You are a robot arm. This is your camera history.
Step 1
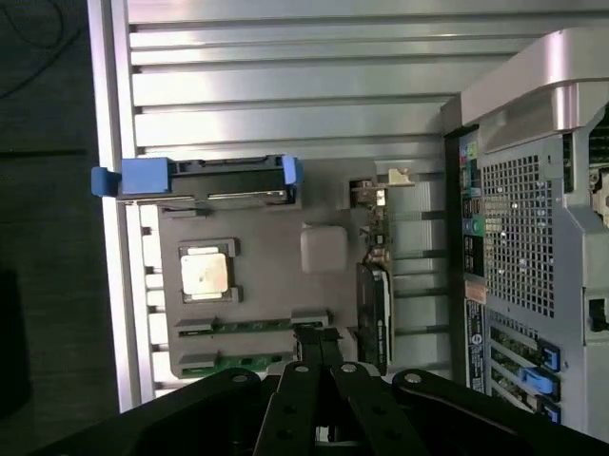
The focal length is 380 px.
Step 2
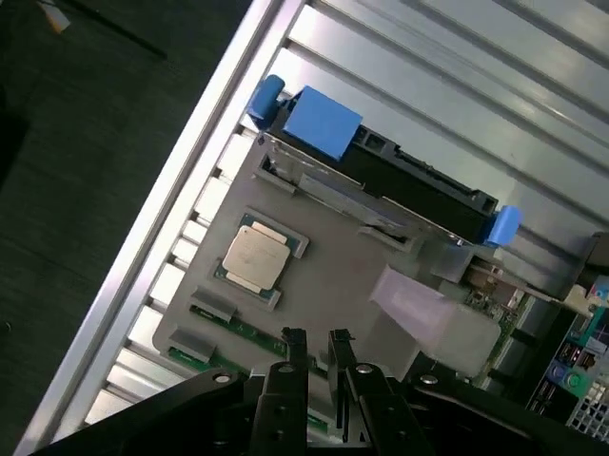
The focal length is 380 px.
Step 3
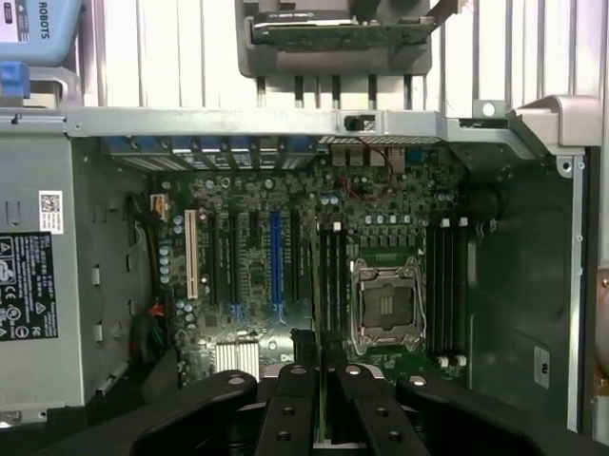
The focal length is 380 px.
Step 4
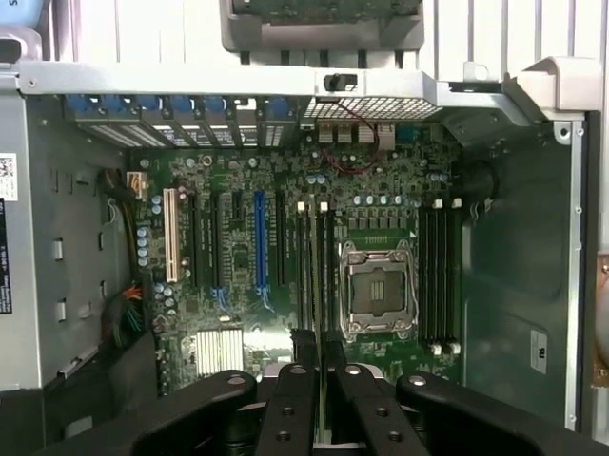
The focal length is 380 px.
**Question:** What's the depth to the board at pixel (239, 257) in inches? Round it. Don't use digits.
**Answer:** Fourteen inches

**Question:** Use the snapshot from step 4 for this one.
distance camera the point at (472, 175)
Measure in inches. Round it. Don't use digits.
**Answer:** Fourteen inches

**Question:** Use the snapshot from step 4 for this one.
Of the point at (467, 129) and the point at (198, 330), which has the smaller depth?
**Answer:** The point at (467, 129)

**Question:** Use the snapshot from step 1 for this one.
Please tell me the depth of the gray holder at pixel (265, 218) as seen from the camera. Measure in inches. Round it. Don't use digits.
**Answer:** Fifteen inches

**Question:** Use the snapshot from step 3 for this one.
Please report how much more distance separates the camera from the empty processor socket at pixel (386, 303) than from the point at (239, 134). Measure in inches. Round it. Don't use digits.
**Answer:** Seven inches

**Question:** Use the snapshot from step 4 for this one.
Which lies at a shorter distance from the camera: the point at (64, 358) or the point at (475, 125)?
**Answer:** The point at (64, 358)

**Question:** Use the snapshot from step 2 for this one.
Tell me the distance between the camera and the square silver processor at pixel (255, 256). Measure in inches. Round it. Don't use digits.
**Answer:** Eleven inches

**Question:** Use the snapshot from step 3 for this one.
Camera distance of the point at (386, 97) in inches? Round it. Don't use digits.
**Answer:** Sixteen inches

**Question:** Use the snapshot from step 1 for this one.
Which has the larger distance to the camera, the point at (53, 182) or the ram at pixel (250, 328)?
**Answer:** The point at (53, 182)

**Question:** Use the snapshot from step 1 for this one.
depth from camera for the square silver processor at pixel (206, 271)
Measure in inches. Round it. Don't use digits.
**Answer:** Fourteen inches

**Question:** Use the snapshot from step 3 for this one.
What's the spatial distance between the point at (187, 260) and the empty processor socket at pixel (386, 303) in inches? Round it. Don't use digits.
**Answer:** Eight inches

